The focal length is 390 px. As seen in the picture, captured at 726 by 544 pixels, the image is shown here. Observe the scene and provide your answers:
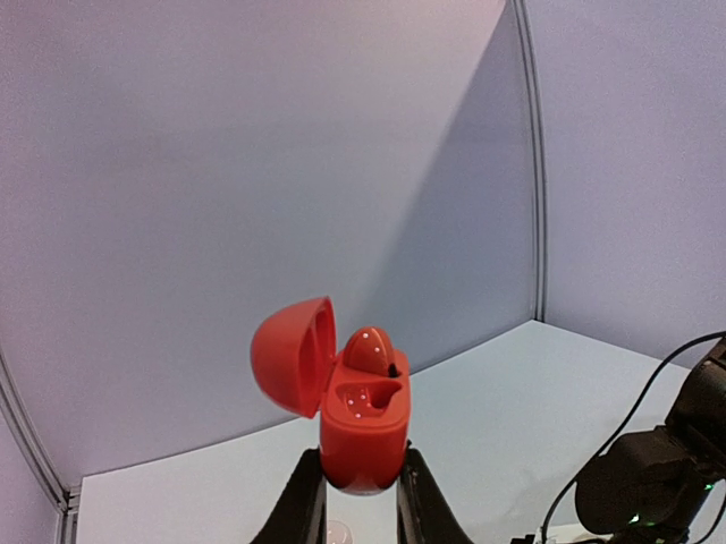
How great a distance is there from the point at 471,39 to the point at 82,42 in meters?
0.769

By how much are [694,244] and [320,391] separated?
88.4 cm

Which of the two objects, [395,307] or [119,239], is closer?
[119,239]

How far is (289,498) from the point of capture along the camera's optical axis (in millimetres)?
69

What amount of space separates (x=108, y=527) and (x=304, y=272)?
1.715 feet

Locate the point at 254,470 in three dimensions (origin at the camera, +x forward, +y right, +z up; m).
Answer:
(0.534, -0.165, -0.320)

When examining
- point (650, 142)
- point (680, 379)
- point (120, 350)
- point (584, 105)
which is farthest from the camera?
point (584, 105)

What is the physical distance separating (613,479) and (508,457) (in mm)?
355

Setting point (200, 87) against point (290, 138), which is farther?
point (290, 138)

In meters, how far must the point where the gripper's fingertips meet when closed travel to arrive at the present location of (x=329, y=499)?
0.465

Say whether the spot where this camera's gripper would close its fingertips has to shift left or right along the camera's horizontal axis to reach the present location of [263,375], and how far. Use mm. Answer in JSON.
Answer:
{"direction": "left", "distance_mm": 22}

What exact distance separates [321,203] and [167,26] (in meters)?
0.386

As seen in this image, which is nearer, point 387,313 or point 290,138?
point 290,138

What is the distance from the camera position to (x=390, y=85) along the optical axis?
0.665 metres

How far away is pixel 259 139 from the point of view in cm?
56.4

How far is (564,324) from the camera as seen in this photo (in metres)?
0.949

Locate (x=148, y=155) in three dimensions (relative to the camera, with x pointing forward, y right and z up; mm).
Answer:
(484, -305, 159)

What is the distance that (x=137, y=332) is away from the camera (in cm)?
51.5

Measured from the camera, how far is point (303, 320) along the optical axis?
9.0cm

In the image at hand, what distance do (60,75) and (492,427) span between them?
2.841 ft

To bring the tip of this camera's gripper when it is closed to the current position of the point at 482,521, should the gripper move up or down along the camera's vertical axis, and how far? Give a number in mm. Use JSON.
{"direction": "down", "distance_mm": 268}

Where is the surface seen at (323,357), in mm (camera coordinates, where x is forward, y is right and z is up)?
(98, -9, -23)

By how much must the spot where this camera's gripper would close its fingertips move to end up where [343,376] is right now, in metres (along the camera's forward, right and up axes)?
(0.002, -0.005, 0.025)

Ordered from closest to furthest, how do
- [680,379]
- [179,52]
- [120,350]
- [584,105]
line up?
[179,52]
[120,350]
[680,379]
[584,105]

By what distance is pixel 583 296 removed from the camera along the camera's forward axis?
2.898ft

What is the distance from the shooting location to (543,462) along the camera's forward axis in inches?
18.76

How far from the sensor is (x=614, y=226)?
2.541 feet
